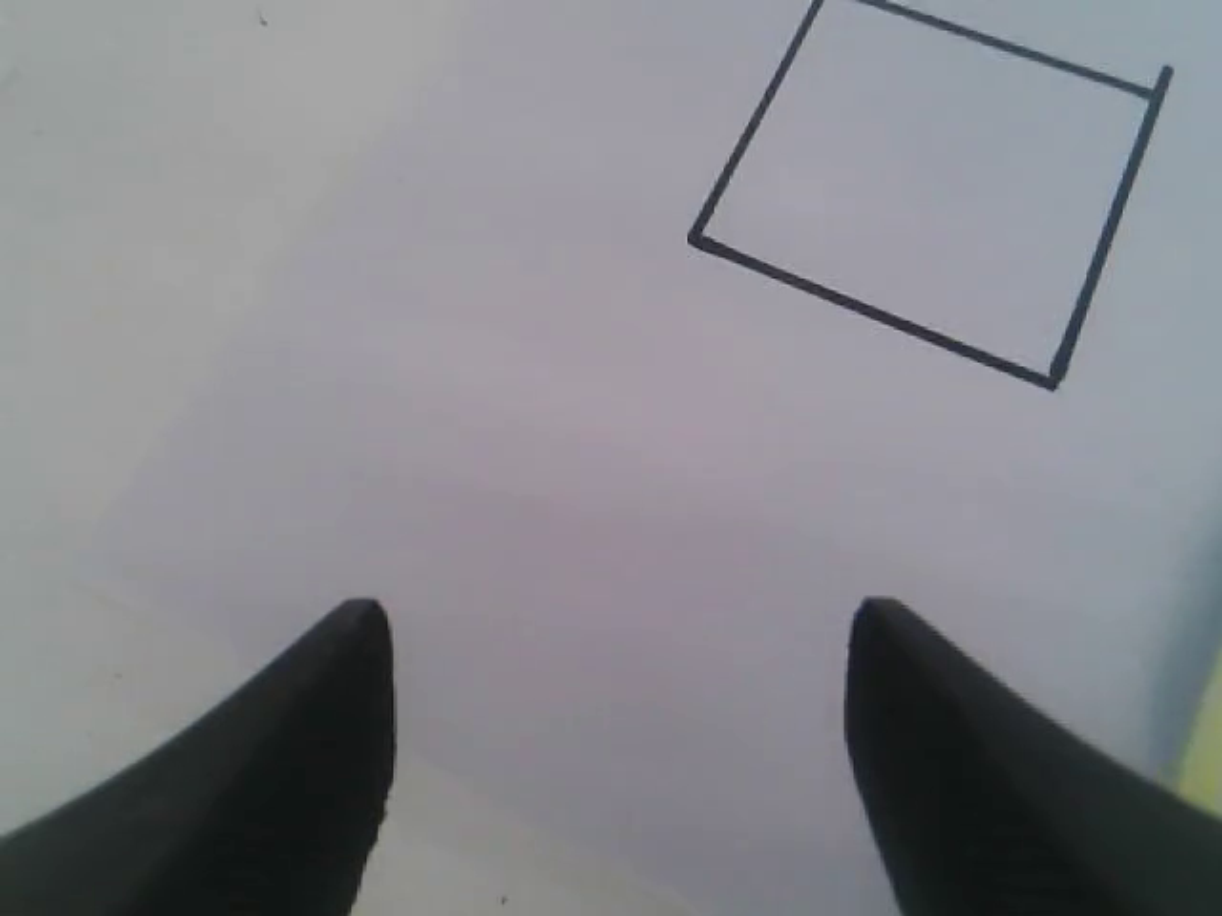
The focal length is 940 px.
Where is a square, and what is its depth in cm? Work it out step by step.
Position in the image: (936, 191)
Endpoints: (759, 103), (1115, 230)
Apparent size = √((1115 - 759)² + (230 - 103)²) = 378 px
Actual size ≈ 9.7 cm
Distance from the camera = focal length × actual size / apparent size = 940 × 9.7 / 378 = 24.1 cm
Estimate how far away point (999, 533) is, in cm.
20.9
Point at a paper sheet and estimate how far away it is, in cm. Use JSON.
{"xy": [575, 382], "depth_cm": 22.9}
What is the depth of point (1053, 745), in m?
0.083
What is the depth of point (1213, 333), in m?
0.223
